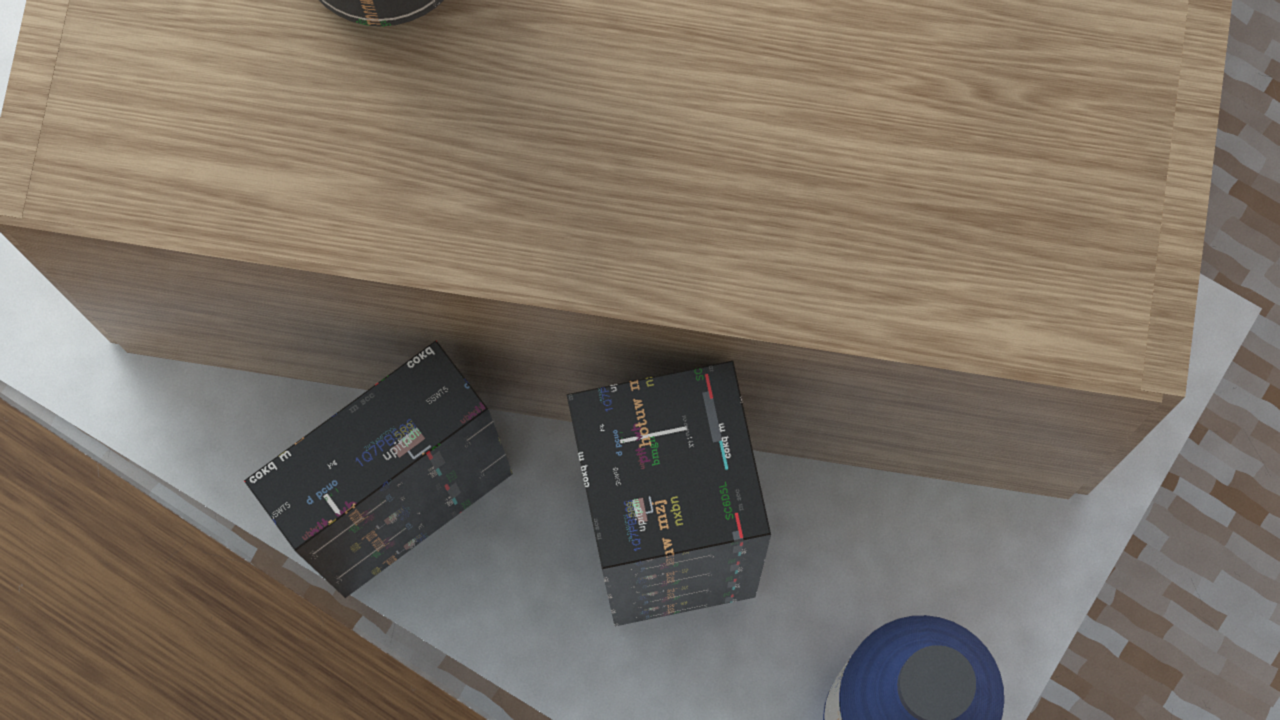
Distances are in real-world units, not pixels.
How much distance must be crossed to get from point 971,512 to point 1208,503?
11.4 centimetres

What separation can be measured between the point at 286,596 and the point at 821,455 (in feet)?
2.736

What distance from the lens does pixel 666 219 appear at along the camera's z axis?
1.006 metres

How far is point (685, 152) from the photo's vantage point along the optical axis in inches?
39.83

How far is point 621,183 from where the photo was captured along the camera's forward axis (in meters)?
1.009

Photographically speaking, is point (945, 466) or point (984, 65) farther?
point (945, 466)

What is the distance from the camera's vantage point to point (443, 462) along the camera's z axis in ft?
3.608

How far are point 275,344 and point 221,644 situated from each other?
0.831m

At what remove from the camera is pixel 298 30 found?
3.362 feet

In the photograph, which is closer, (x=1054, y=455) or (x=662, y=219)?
(x=662, y=219)

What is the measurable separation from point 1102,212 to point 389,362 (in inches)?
13.42

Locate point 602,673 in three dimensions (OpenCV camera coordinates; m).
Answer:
(-0.018, 0.149, 1.208)

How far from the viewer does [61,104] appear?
1.020 metres

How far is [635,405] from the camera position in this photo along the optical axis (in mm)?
1020

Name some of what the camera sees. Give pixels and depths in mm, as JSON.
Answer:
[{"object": "bottle", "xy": [918, 675], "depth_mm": 1003}]

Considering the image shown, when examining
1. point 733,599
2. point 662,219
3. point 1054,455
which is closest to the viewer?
point 662,219

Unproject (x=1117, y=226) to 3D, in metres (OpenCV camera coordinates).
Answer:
(0.188, -0.053, 1.003)

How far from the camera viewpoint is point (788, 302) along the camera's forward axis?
998mm
